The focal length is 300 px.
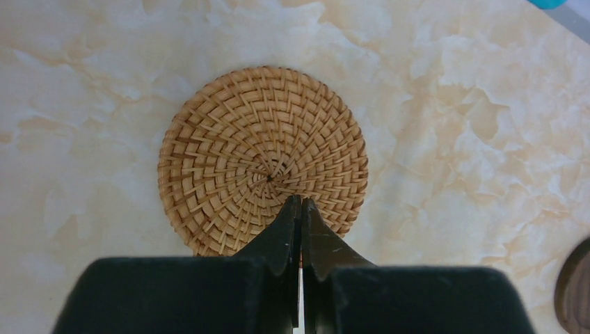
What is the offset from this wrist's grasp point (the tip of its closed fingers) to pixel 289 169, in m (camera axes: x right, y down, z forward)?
(-0.005, -0.018, 0.004)

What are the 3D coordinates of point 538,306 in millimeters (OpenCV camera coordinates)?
(190, 111, 237)

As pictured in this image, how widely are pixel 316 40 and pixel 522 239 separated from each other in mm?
208

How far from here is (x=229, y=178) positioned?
0.145 m

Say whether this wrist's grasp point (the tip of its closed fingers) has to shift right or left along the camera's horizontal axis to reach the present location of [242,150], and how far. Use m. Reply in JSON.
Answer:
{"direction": "left", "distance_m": 0.028}

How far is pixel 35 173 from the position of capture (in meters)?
0.127

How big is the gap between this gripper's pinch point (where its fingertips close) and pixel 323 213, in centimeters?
2.0

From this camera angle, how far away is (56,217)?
13.1cm

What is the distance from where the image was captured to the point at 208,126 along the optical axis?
0.457ft

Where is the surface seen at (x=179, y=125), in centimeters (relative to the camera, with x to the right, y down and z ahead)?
(-5.5, -1.9, 13.7)

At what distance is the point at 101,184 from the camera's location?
0.135 metres

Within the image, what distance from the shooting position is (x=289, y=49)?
152mm

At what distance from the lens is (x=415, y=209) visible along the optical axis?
0.188m

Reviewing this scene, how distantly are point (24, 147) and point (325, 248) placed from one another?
0.435ft

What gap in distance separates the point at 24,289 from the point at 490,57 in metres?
0.279

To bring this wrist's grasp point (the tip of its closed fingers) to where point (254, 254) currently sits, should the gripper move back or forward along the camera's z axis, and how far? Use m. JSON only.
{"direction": "back", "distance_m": 0.070}

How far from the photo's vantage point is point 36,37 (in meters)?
0.121

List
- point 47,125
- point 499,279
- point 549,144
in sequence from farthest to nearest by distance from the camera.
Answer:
point 549,144 > point 47,125 > point 499,279

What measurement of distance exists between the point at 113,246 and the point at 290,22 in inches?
5.42

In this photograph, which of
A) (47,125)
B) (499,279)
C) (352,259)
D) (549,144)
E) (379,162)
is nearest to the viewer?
(499,279)

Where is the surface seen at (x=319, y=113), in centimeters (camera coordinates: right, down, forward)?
(1.0, -2.8, 15.4)

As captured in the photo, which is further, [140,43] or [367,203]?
[367,203]

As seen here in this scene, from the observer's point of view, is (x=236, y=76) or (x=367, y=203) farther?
(x=367, y=203)

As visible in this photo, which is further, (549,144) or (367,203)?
(549,144)

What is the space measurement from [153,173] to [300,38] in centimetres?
9.8

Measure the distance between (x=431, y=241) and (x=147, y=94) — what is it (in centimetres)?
18.5

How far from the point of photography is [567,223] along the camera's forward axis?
0.234m
